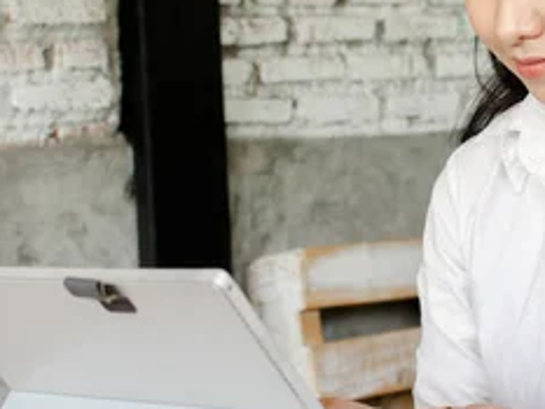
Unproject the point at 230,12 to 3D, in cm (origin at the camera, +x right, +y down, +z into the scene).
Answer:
(-9, -40, 402)

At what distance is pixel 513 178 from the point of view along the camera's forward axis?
7.12 ft

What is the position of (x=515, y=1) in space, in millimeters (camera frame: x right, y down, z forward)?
(239, -200, 1876)

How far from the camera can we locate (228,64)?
13.2 ft

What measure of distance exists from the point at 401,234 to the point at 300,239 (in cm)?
31

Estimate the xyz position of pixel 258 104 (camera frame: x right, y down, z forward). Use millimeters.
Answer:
(-30, -214, 4088)

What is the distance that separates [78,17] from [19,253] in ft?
1.55

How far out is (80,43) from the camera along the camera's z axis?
149 inches

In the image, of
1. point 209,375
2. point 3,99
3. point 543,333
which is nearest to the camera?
point 209,375

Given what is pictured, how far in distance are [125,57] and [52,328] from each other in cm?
228

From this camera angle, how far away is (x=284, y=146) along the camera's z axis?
414cm

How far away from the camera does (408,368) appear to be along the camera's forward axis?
420 centimetres

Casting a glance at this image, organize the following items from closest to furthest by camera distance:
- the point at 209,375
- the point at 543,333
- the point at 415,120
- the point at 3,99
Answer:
the point at 209,375 → the point at 543,333 → the point at 3,99 → the point at 415,120

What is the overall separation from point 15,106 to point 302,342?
794 millimetres

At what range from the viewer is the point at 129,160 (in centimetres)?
386

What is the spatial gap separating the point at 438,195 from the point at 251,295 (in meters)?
1.86

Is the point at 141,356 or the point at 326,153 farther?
the point at 326,153

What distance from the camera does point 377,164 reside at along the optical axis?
4.31 metres

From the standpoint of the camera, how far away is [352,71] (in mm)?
4256

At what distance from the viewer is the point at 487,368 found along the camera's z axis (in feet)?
7.21

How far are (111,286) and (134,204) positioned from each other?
2.41 m

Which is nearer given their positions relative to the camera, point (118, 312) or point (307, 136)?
point (118, 312)
